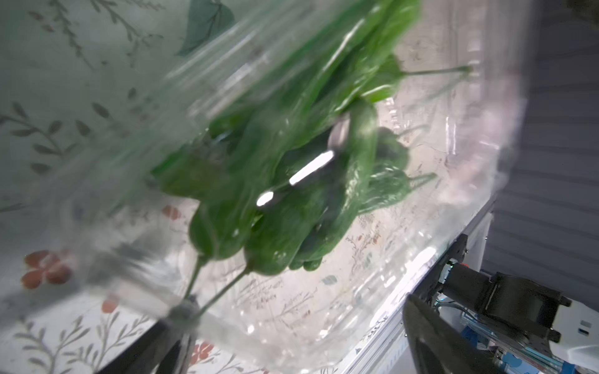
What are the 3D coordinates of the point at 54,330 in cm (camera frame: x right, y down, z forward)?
(-10.9, 6.0, 9.3)

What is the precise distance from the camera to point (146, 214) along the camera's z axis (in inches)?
4.06

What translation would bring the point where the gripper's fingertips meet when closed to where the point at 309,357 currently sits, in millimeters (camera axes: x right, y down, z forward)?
(11, 115, 120)

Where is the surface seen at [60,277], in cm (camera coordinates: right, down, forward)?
(-10.3, 3.7, 9.0)

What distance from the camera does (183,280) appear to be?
12.0 centimetres

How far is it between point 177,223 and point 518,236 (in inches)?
30.60

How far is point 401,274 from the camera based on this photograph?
0.303 m

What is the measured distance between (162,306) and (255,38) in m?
0.148

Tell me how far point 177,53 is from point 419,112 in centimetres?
23.2

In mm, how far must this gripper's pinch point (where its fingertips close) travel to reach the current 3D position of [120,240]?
89

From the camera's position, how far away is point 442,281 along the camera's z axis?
15.21 inches

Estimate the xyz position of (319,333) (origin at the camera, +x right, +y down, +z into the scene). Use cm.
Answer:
(2.2, 14.1, 21.6)

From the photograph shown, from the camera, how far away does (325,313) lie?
8.39 inches

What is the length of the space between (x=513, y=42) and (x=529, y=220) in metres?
0.403

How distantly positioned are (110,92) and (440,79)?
0.971 ft

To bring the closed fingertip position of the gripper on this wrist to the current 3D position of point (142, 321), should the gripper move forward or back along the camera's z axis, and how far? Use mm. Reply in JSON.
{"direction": "forward", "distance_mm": 18}

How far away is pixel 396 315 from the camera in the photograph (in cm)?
32.9

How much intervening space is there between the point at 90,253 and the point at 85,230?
0.010m

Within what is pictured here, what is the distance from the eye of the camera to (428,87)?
22.9cm

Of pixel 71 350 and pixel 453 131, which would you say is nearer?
pixel 71 350

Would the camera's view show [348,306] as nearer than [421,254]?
Yes

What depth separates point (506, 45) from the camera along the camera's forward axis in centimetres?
34.0

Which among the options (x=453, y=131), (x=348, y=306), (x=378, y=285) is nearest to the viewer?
(x=348, y=306)

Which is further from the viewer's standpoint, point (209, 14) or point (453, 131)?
point (453, 131)

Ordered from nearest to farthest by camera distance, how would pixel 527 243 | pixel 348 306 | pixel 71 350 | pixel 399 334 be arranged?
pixel 71 350 < pixel 348 306 < pixel 399 334 < pixel 527 243

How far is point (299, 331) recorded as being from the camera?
195mm

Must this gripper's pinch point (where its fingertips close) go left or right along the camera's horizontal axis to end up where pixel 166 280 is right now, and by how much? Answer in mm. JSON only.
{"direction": "left", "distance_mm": 73}
